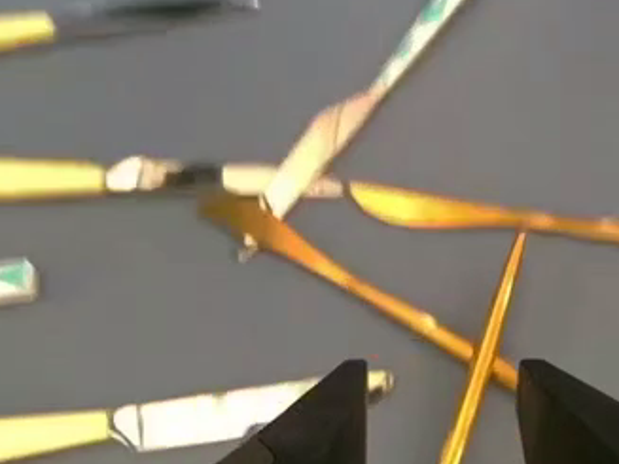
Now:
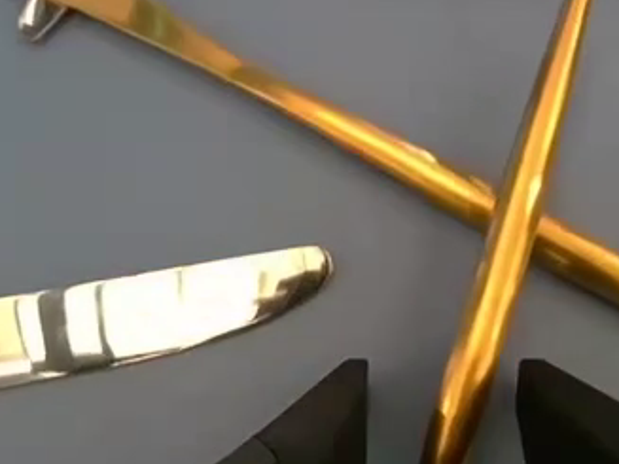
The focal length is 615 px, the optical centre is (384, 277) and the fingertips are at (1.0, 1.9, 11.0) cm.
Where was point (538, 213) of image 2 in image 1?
[495, 355]
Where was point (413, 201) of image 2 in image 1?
[433, 351]
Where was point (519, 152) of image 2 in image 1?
[487, 330]
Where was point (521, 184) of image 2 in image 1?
[486, 340]
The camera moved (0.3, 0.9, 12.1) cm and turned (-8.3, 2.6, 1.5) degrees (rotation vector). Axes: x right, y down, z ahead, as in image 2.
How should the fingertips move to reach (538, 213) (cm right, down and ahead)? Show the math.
Match in image 1: (495, 355)
Lens distortion: small
Corrected for the turn = (495, 355) rotated by (8.3, -2.6, -1.5) degrees = (466, 263)
Disparity in x = 466 - 538 = -72 px
Pixels from centre = 466 - 384 = 82 px
Depth = (focal length * move right - pixels from centre * move ahead) / disparity = (615 * 0.3 - 82 * 12.1) / (-72) = (184.5 - 992.2) / (-72) = -807.7 / (-72) = 11.2 cm
Right of the camera = (x - centre x) * depth / focal length = (538 - 384) * 11.2 / 615 = 2.8 cm
Down from the camera = (y - centre y) * depth / focal length = (213 - 277) * 11.2 / 615 = -1.2 cm
From the fingertips = (right, down, depth) - fingertips = (2.8, -1.2, 11.2) - (1.0, 1.9, 11.0) = (1.8, -3.1, 0.2) cm
Would closing now pinch that exact spot? no
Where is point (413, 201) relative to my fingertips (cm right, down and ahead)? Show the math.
Match in image 1: (433, 351)
Lens distortion: small
Corrected for the turn = (433, 351) rotated by (8.3, -2.6, -1.5) degrees = (405, 261)
Disparity in y = 261 - 201 = 60 px
Pixels from centre = 261 - 277 = -16 px
Depth = (focal length * move down - pixels from centre * move ahead) / disparity = (615 * 0.9 - (-16) * 12.1) / 60 = (553.5 - (-193.6)) / 60 = 747.1 / 60 = 12.5 cm
Right of the camera = (x - centre x) * depth / focal length = (413 - 384) * 12.5 / 615 = 0.6 cm
Down from the camera = (y - centre y) * depth / focal length = (201 - 277) * 12.5 / 615 = -1.5 cm
From the fingertips = (right, down, depth) - fingertips = (0.6, -1.5, 12.5) - (1.0, 1.9, 11.0) = (-0.4, -3.4, 1.5) cm
Would closing now pinch that exact spot? no
